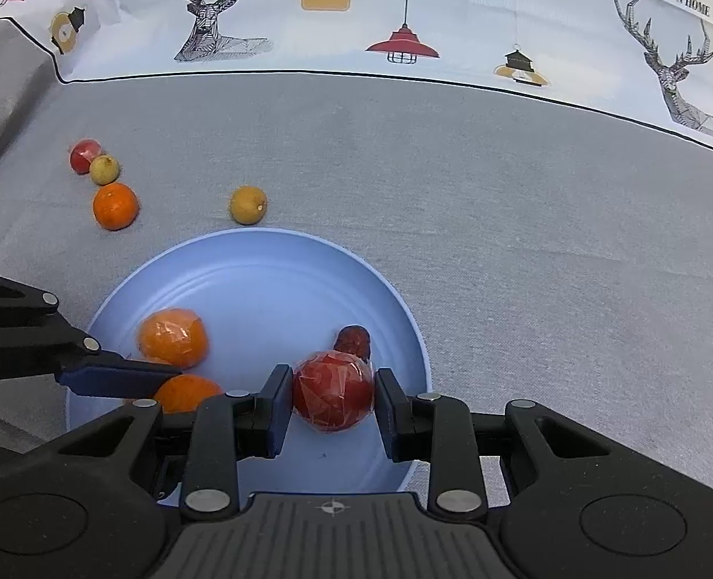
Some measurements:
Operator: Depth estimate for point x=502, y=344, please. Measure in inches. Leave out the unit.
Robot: 9.6
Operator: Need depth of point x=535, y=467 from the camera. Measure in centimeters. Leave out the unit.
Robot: 6.7
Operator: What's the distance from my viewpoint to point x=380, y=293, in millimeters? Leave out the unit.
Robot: 240
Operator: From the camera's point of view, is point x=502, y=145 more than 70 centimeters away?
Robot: No
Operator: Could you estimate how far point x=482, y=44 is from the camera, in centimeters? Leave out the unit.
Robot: 42.6
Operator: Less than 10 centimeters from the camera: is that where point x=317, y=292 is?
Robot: No
